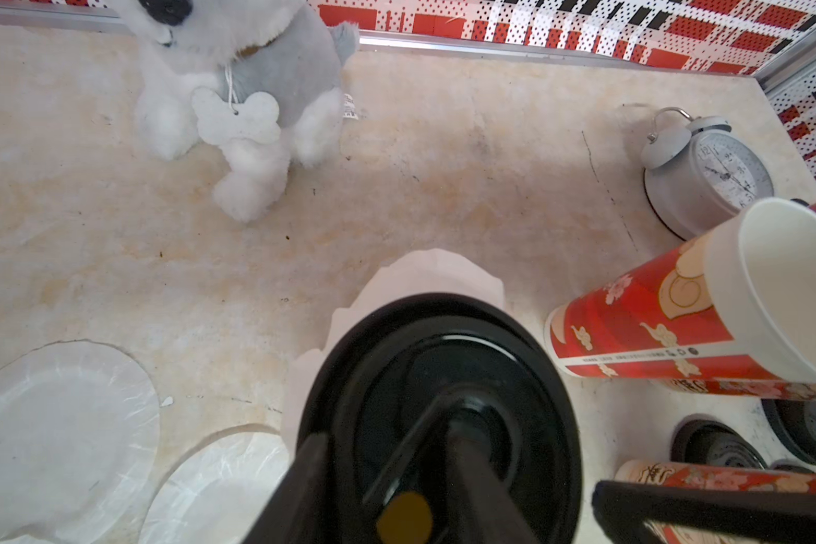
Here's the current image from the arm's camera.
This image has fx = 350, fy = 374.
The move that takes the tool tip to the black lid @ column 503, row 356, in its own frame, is 3 cm to the right, 2 cm up and 2 cm forward.
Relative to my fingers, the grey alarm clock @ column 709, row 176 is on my right.
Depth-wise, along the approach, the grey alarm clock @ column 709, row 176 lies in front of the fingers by 30 cm.
